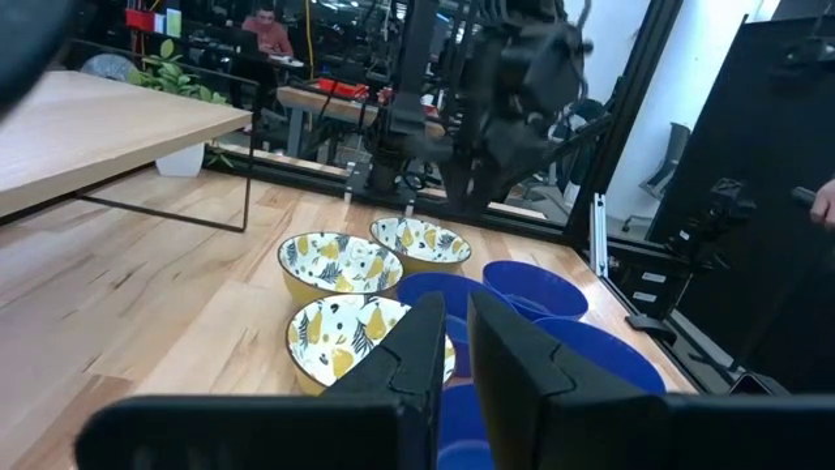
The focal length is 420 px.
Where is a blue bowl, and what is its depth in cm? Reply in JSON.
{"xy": [543, 295], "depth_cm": 53.9}
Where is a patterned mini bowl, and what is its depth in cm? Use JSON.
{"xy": [415, 243], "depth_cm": 59.5}
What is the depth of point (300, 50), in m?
3.444
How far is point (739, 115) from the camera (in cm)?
247.1
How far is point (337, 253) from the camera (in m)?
0.452
